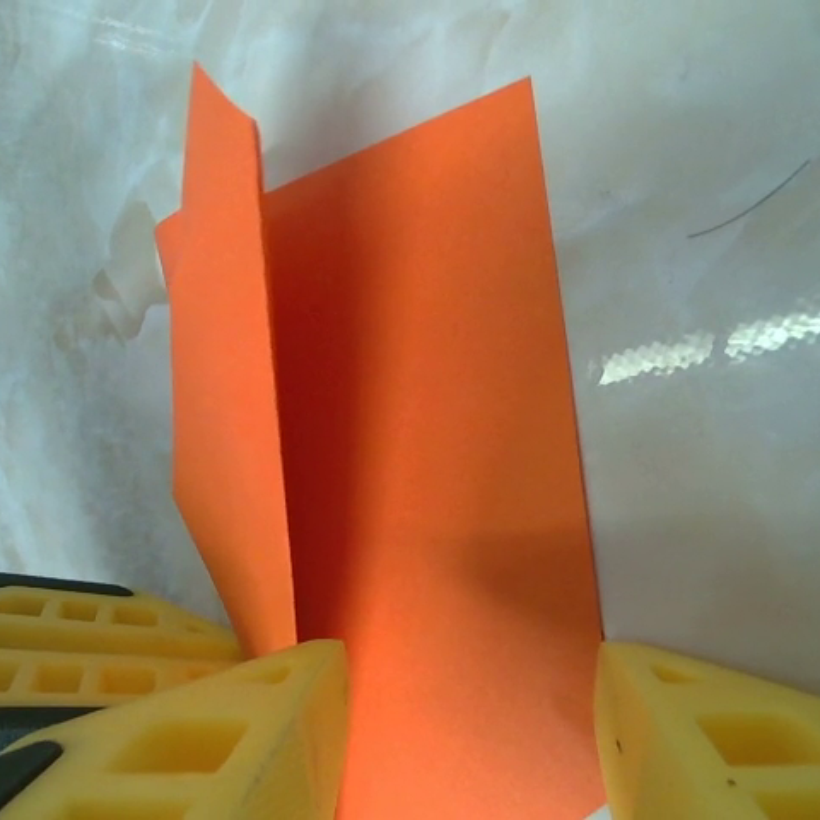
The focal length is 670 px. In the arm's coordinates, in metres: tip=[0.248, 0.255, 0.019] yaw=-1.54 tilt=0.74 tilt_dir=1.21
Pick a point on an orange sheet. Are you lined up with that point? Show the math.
Orange sheet: at (438, 520)
Where the gripper would land if it went straight down: (518, 641)
Error right in the picture ≈ -0.016 m
Error up in the picture ≈ 0.015 m
Picture right, in the arm's axes = (cos(yaw), sin(yaw)) = (cos(-1.54), sin(-1.54)) = (0.031, -1.000)
Picture up, in the arm's axes = (-sin(yaw), cos(yaw)) = (1.000, 0.031)
Move = error right × picture right + error up × picture up = -0.016 × (0.031, -1.000) + 0.015 × (1.000, 0.031) = (0.015, 0.016) m
Target = tip + move = (0.248, 0.255) + (0.015, 0.016) = (0.263, 0.271) m
Length of the move = √(0.015² + 0.016²) = 0.022 m
Lined up (within 0.02 m)? 0.022 ≥ 0.02, so no
